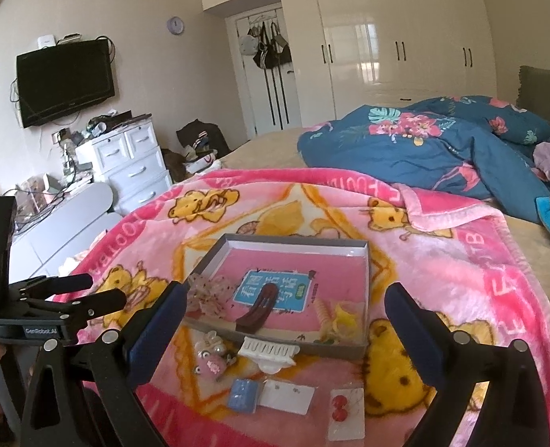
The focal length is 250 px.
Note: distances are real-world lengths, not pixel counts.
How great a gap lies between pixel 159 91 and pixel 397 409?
256.0 centimetres

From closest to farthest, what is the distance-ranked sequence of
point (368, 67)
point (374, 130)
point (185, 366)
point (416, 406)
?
1. point (416, 406)
2. point (185, 366)
3. point (374, 130)
4. point (368, 67)

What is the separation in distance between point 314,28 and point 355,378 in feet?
9.474

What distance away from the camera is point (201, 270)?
0.455m

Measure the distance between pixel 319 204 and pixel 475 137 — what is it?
1.568ft

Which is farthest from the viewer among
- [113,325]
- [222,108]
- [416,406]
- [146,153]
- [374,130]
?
[222,108]

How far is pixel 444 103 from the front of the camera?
2.827 ft

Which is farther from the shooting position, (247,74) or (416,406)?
(247,74)

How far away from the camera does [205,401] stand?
0.251 metres

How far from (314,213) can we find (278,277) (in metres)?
0.234

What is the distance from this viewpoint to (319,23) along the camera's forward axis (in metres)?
1.956

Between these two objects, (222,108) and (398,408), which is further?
(222,108)

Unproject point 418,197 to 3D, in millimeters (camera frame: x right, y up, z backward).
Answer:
(345, 62, -522)

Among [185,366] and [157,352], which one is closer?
[157,352]

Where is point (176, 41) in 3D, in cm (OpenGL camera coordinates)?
(-107.1, 189.5, -192.1)

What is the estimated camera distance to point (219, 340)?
322mm

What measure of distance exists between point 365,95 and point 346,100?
223 mm

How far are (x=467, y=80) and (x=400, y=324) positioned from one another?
9.820 ft

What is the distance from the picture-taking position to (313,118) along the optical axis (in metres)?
2.607

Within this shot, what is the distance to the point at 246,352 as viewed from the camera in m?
0.283

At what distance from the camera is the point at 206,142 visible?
2.210 metres

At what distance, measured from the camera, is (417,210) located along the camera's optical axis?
0.496 meters

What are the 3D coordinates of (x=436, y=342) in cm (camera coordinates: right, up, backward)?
(5.3, -4.0, -6.2)
